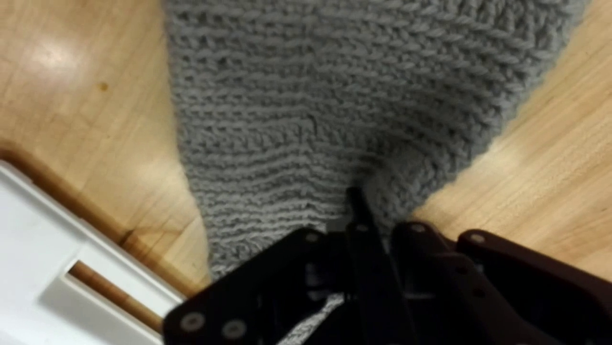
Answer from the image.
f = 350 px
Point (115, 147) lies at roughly 16.7 cm from the camera.
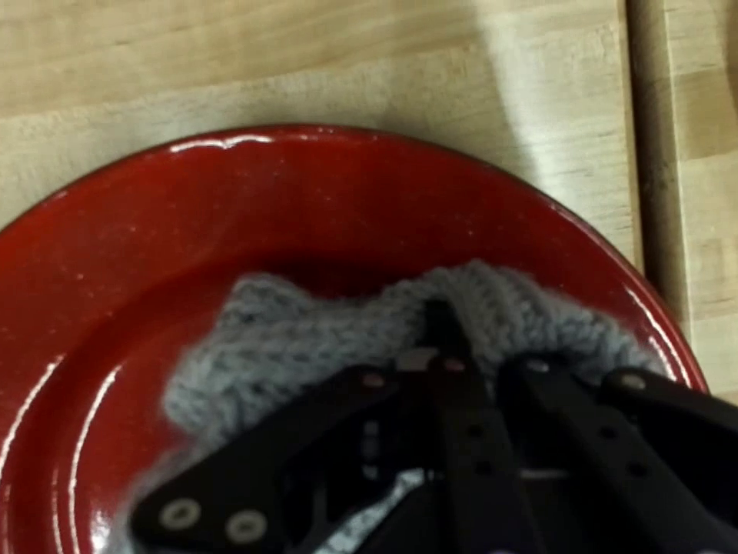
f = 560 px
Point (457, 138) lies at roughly 17.4 cm from the camera.
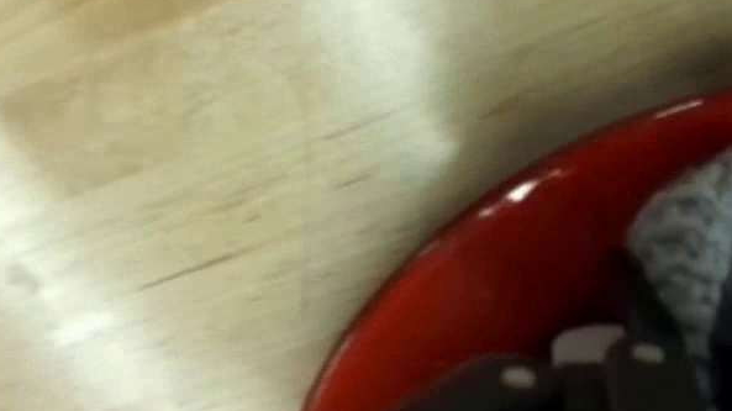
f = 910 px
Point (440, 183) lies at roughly 19.9 cm from the camera.
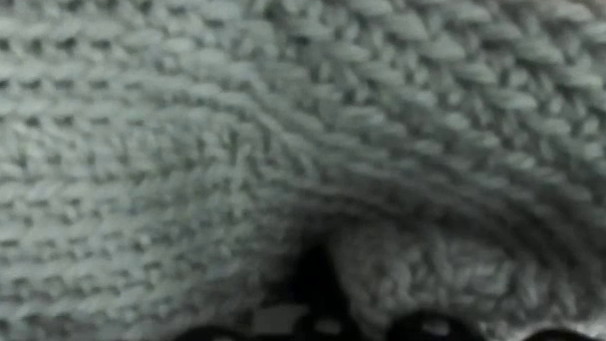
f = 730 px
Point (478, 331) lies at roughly 13.8 cm from the camera.
